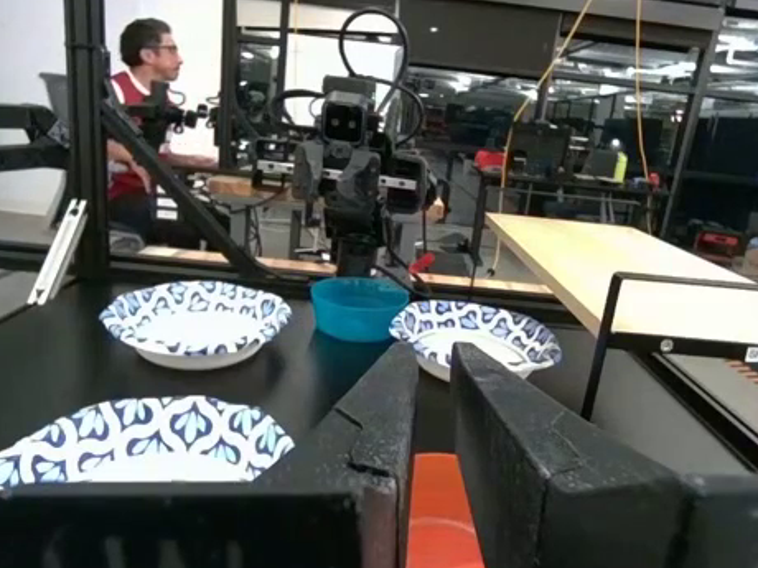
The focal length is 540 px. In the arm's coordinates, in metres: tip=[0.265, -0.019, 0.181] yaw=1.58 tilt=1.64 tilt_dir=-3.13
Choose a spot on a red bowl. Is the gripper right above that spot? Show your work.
Red bowl: at (434, 517)
Where the gripper would land: below the image
Gap right in the image: about 0.040 m
Gap up in the image: about 0.184 m
Image right, in the arm's axes = (cos(yaw), sin(yaw)) = (cos(1.58), sin(1.58)) = (-0.009, 1.000)
Image up, in the arm's axes = (-sin(yaw), cos(yaw)) = (-1.000, -0.009)
Move = gap right * image right + gap up * image up = 0.040 * (-0.009, 1.000) + 0.184 * (-1.000, -0.009) = (-0.184, 0.038) m
Goal = tip + move = (0.265, -0.019) + (-0.184, 0.038) = (0.081, 0.019) m
Distance to move = sqrt((-0.184)^2 + 0.038^2) = 0.188 m
Lined up (within 0.02 m)? 0.188 >= 0.02, so no
